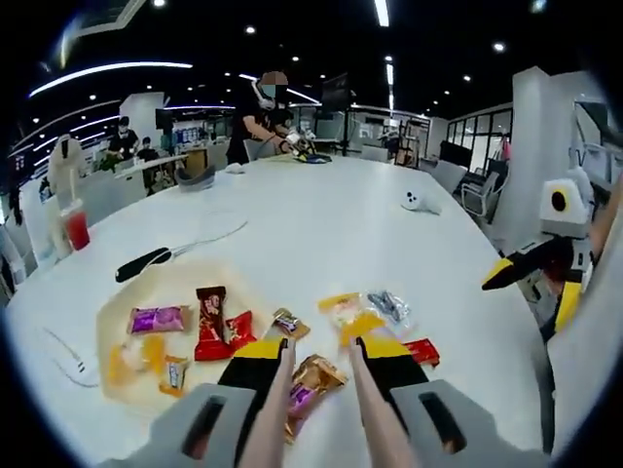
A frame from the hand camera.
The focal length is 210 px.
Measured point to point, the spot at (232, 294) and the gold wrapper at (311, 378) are 131 mm apart.
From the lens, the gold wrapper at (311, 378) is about 143 mm away.
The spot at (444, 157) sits 2897 mm from the camera.
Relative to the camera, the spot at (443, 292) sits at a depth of 261 mm.
